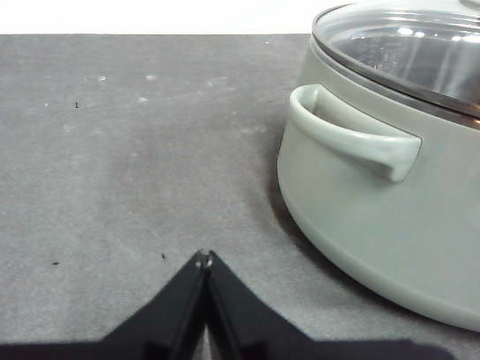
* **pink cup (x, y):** not in the image
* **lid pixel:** (x=409, y=46)
